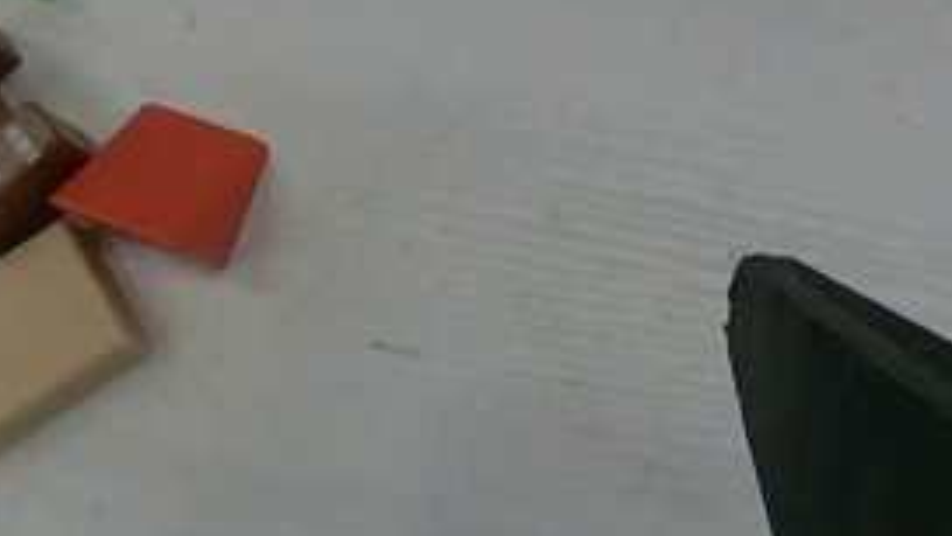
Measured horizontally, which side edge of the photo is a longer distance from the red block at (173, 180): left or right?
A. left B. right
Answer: B.
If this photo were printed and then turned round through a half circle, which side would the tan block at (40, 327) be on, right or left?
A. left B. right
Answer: B.
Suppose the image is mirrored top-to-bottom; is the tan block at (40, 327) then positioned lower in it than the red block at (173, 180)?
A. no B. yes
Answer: A.
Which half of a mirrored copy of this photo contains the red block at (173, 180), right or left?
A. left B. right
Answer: B.
